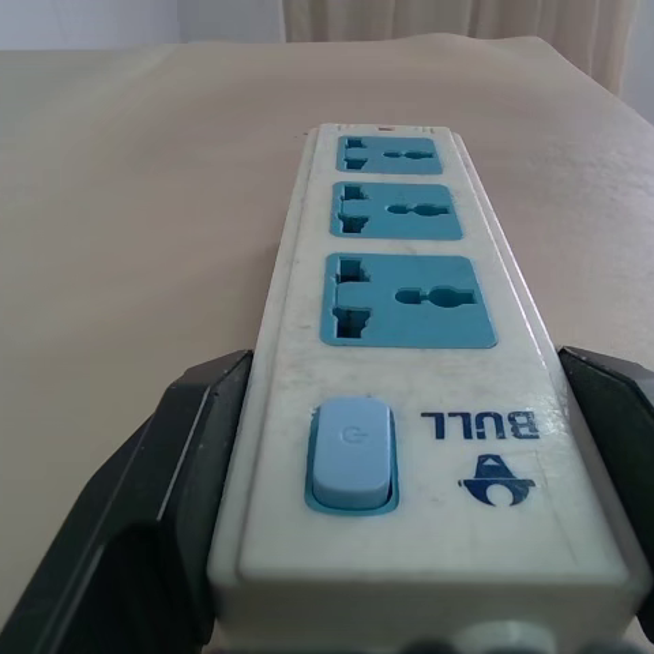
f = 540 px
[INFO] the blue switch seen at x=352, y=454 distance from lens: 2.9 in
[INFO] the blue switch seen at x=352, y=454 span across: 0.5 in
